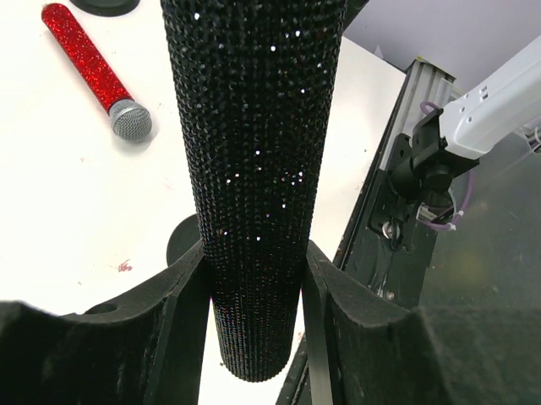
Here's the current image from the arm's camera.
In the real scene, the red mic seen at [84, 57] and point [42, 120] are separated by 10.0 cm, point to point.
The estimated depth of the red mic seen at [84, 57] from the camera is 43.8 cm.
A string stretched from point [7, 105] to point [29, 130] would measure 4.5 cm.
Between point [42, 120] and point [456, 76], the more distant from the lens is point [456, 76].
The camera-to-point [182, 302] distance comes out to 9.3 cm.
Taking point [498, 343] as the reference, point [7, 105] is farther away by 39.2 cm.
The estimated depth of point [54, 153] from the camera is 41.8 cm.
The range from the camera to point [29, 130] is 41.9 cm.
